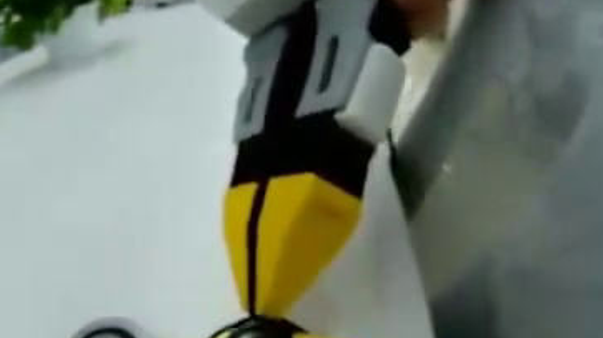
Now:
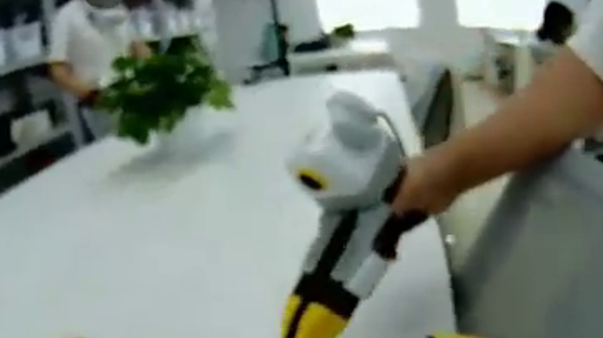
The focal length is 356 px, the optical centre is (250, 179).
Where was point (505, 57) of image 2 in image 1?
hidden
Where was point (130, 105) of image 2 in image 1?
[17, 10]
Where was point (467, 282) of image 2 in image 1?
[411, 156]
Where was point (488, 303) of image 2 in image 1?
[451, 179]
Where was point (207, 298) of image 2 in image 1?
[43, 189]
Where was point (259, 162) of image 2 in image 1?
[150, 57]
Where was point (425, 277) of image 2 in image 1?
hidden
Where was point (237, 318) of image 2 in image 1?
[71, 209]
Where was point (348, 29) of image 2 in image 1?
out of view
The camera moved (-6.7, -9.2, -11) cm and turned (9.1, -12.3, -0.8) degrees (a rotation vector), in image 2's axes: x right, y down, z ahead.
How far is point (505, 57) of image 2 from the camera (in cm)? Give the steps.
In image 1: hidden, so can't triangulate
Estimated depth ≈ 330.6 cm
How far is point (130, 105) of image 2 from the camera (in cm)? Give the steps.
In image 1: (17, 10)
Lens distortion: too large to triangulate
Estimated depth ≈ 82.5 cm
